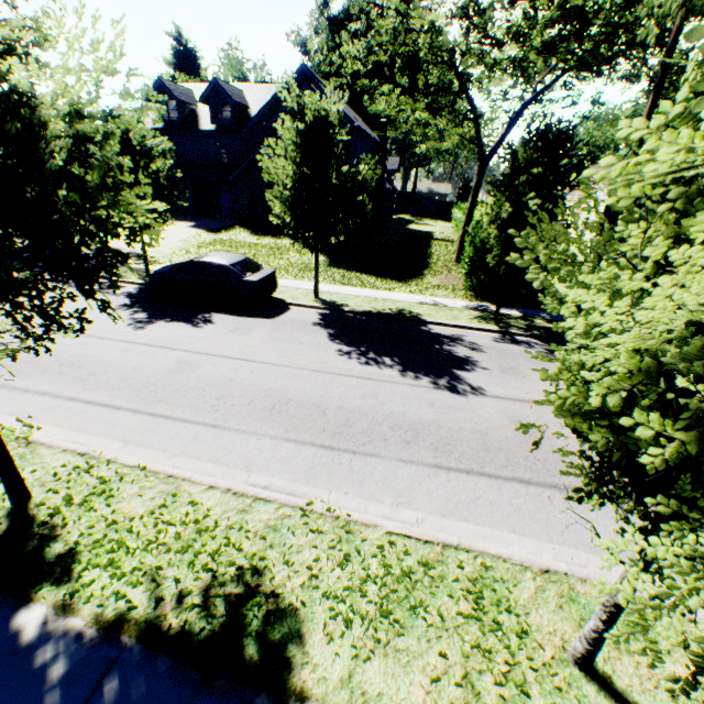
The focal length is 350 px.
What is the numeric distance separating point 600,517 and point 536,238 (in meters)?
5.12

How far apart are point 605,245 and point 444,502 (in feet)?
13.7

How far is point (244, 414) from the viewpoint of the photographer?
23.3 feet

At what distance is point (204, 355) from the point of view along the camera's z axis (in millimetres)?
9328

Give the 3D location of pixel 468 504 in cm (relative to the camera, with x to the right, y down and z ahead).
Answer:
(177, 233, 538)

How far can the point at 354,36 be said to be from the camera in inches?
2160

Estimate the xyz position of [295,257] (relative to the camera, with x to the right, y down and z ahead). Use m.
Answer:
(-3.39, -5.64, 21.09)

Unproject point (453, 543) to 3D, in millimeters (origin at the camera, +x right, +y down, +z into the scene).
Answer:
(1337, 2522, 4625)

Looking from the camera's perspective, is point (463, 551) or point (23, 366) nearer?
point (463, 551)

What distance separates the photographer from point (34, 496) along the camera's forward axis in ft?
16.1

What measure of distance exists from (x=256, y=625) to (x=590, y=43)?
74.2 feet

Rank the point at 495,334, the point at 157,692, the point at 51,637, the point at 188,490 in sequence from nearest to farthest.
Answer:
the point at 157,692
the point at 51,637
the point at 188,490
the point at 495,334

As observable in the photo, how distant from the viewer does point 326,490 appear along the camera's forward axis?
5469 millimetres

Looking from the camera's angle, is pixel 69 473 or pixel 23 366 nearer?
pixel 69 473

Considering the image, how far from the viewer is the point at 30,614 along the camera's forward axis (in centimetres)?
362

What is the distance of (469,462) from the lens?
6211 millimetres

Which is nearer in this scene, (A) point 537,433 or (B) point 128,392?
(A) point 537,433

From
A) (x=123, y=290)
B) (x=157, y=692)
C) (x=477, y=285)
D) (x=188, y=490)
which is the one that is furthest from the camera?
(x=477, y=285)

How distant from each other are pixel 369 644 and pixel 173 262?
785 inches

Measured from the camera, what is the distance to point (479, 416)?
7.52 meters

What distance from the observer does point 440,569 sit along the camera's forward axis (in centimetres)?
430

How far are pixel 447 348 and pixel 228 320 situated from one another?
23.6 feet

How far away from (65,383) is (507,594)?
9157 millimetres
